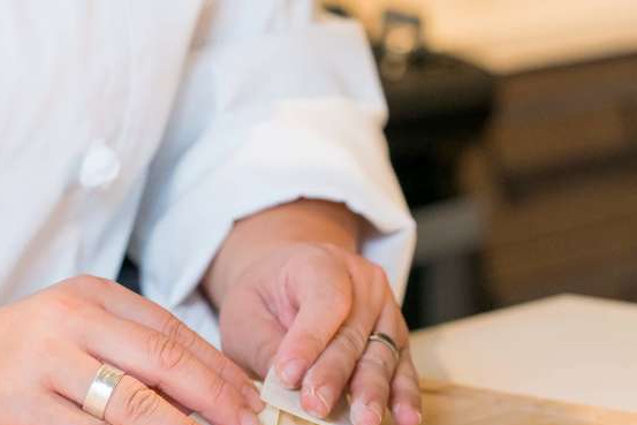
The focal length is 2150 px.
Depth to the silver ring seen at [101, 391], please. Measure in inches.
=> around 34.5 inches
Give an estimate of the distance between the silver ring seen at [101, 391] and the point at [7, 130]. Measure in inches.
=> around 6.8 inches
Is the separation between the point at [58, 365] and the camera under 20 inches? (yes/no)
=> no
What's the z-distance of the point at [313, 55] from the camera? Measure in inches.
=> around 44.3 inches
